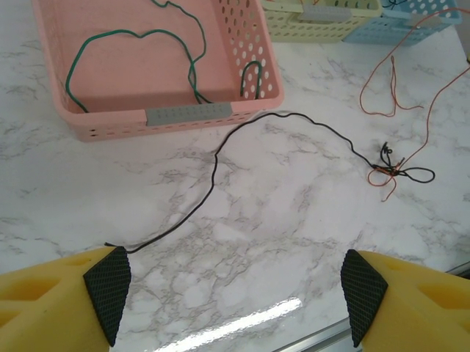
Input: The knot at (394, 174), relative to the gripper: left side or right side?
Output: right
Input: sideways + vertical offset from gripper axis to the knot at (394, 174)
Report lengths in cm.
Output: 24.6 right and 14.4 down
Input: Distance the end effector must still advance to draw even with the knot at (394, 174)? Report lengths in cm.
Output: 32.8
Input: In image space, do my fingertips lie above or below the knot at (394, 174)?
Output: below
